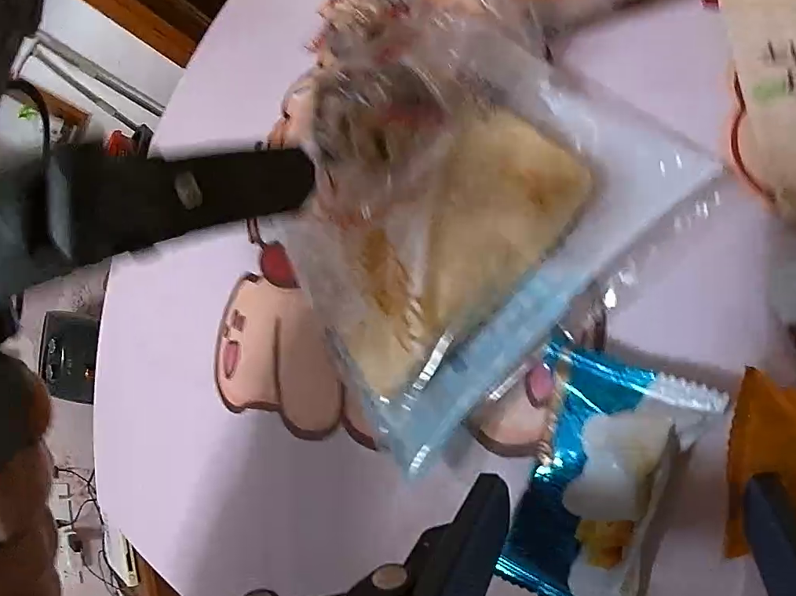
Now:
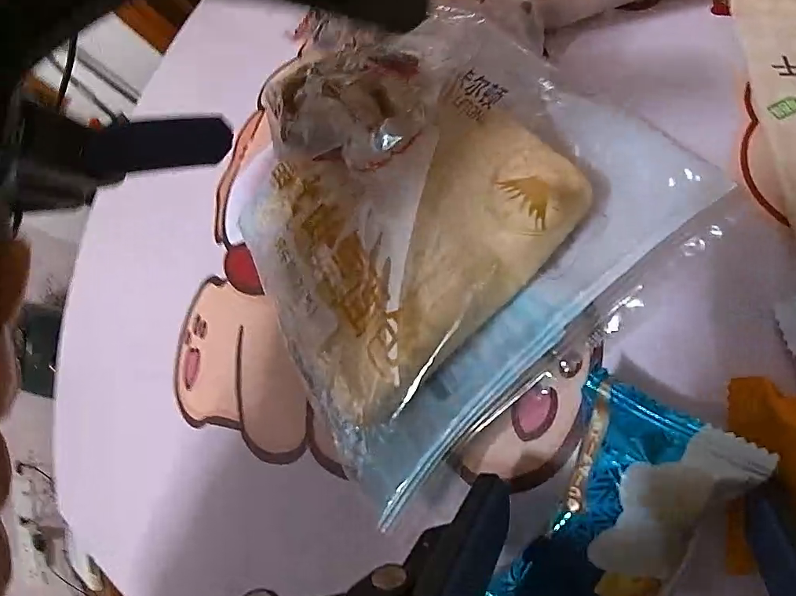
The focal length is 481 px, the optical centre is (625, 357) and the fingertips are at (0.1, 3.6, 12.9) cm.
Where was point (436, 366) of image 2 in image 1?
[456, 343]
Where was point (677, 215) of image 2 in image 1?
[667, 198]
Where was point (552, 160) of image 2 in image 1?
[553, 153]
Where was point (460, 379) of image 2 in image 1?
[477, 353]
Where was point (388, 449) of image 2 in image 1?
[413, 418]
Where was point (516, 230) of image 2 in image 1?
[524, 218]
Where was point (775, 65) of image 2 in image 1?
[760, 52]
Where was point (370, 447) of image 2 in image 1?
[397, 417]
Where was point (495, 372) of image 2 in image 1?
[508, 345]
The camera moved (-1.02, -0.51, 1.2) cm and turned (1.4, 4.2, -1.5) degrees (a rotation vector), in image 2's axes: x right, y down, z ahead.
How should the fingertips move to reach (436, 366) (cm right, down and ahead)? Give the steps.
Match in image 1: (456, 343)
Lens distortion: too large to triangulate
Estimated depth ≈ 12.0 cm
Right of the camera ≈ -5.0 cm
Down from the camera ≈ 0.3 cm
From the fingertips = (right, down, depth) - fingertips = (-5.0, 0.3, 12.0) - (0.1, 3.6, 12.9) = (-5.1, -3.3, -0.9) cm
Would closing now pinch that exact spot? no
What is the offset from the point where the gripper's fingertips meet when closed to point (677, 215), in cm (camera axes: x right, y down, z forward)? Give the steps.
Match in image 1: (667, 198)
Lens distortion: small
Without the rotation = (667, 198) rotated by (-1.4, -4.2, 1.5) degrees = (635, 212)
Parallax in x = 635 - 677 = -42 px
Pixels from centre = 635 - 625 = 10 px
Depth = (focal length * move right - pixels from centre * move ahead) / parallax = (481 * (-1.02) - 10 * 1.2) / (-42) = (-490.62 - 12) / (-42) = -502.62 / (-42) = 12.0 cm
Right of the camera ≈ 1.3 cm
Down from the camera ≈ -3.7 cm
From the fingertips = (right, down, depth) - fingertips = (1.3, -3.7, 12.0) - (0.1, 3.6, 12.9) = (1.2, -7.3, -0.9) cm
Would closing now pinch that exact spot? no
